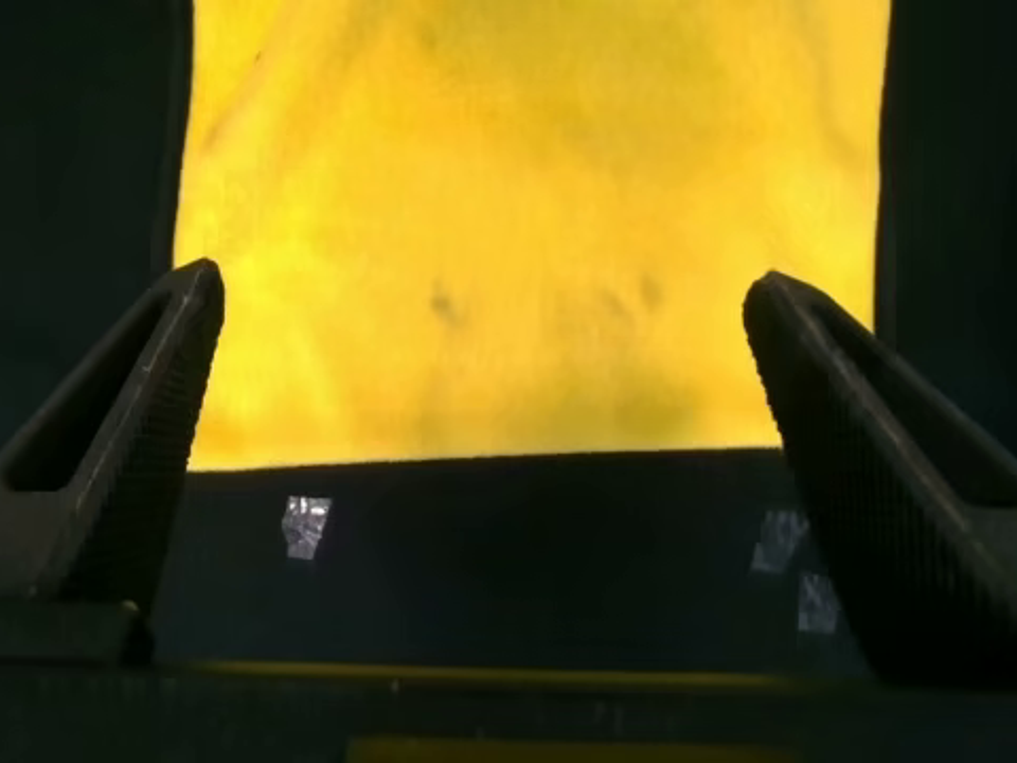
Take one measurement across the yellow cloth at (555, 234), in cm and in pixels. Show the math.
Physical span ~ 28.0 cm
Endpoints: (179, 234), (871, 234)
Span in the image = 871 - 179 = 692 px
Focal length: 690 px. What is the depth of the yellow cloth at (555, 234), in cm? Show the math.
Depth = focal length * physical span / span in the image = 690 * 28.0 / 692 = 27.9 cm
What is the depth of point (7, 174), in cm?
25.2
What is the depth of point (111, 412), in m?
0.09
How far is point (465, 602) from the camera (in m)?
0.28
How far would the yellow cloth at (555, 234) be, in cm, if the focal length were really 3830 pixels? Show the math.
Depth = focal length * physical span / span in the image = 3830 * 28.0 / 692 = 155.0 cm
